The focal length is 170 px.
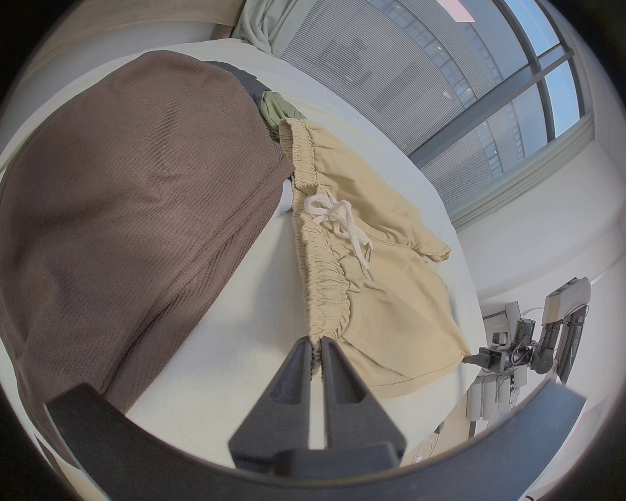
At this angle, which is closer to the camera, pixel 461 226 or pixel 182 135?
pixel 182 135

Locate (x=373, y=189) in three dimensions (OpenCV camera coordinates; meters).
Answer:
(0.090, -0.091, 0.232)

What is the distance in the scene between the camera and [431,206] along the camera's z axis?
29.15 inches

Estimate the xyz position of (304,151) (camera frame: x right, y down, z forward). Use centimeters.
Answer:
(-1.1, -12.5, 19.3)

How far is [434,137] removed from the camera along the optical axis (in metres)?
1.048

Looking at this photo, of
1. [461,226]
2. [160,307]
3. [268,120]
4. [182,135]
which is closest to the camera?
[160,307]

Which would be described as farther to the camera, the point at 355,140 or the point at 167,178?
the point at 355,140

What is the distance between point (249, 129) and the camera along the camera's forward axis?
0.519 ft

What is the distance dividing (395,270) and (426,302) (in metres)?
0.114

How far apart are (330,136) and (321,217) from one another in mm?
145

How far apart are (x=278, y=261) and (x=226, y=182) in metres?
0.085

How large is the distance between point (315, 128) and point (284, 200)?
13.2cm

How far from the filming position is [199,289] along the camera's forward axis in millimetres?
101

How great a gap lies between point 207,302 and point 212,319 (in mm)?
15

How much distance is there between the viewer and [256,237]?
0.150m

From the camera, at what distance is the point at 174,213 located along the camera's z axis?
96mm

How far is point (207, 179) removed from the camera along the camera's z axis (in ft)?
0.379

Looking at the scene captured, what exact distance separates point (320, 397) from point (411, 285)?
229mm

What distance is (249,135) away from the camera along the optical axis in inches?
6.08

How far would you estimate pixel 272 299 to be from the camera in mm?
143

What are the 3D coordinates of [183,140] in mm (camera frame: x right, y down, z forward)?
(-107, -92, 103)

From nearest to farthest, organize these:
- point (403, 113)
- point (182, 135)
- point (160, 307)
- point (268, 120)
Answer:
1. point (160, 307)
2. point (182, 135)
3. point (268, 120)
4. point (403, 113)

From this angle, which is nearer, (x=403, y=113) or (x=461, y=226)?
(x=403, y=113)
